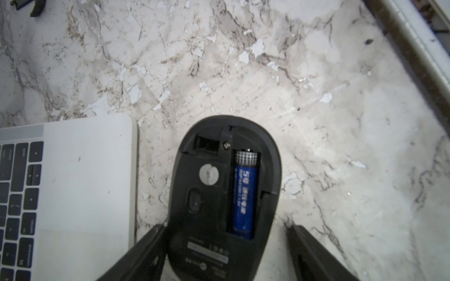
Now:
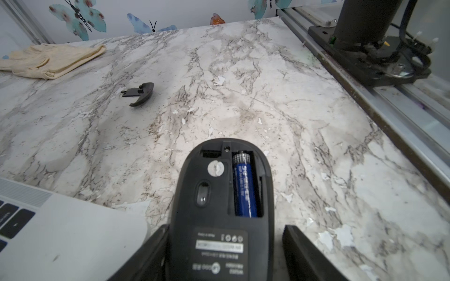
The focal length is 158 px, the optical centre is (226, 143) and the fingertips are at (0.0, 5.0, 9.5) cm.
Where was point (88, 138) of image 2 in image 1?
[21, 72]
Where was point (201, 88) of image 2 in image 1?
out of view
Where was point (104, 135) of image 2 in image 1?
[32, 62]
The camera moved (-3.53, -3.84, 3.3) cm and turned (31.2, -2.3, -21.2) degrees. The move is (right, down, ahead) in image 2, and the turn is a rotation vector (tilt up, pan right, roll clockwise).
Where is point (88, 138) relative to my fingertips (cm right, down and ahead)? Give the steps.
Match in image 1: (21, 72)
Lens distortion: small, but non-square pixels can throw off triangulation
Depth by eye ≈ 17.9 cm
Right of the camera ≈ -15.8 cm
Down from the camera ≈ -0.5 cm
From the fingertips = (right, down, depth) - fingertips = (-15.8, -0.5, 17.9) - (0.0, 5.0, 9.5) = (-15.8, -5.5, 8.4) cm
If I closed now, would that point be between the fingertips? no
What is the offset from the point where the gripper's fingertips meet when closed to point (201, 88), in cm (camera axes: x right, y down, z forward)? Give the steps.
Match in image 1: out of view, so can't triangulate
Depth by eye ≈ 22.2 cm
Right of the camera ≈ -3.6 cm
Down from the camera ≈ -7.1 cm
From the fingertips = (right, down, depth) - fingertips = (-3.6, -7.1, 22.2) - (0.0, 5.0, 9.5) = (-3.6, -12.1, 12.7) cm
If I closed now, would that point be between the fingertips? no
